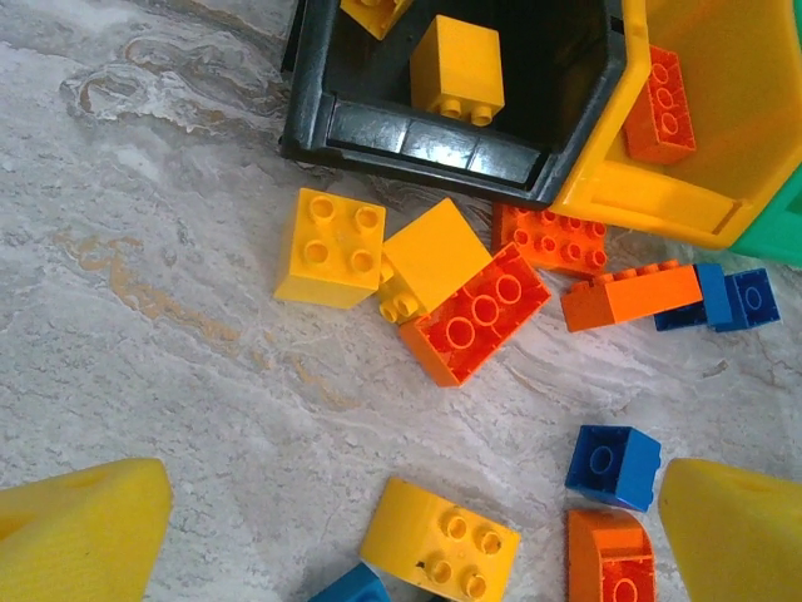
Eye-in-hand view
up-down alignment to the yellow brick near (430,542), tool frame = 0.088m down
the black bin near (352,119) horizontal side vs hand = Left
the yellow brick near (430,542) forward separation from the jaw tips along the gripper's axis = 0.058m
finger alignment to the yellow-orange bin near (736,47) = 0.175m right; 0.083m up
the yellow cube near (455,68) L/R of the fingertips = Right
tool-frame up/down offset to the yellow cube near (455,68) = 0.071m up
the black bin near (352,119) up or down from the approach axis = Up
